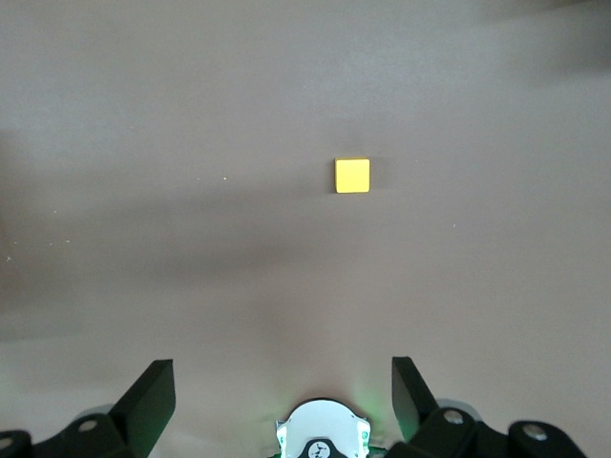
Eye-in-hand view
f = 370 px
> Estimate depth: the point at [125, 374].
Approx. 0.735 m.
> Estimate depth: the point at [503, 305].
Approx. 0.655 m.
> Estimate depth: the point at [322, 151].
Approx. 0.593 m.
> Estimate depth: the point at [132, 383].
Approx. 0.740 m.
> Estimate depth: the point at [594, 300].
Approx. 0.645 m.
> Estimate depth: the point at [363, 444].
Approx. 0.715 m.
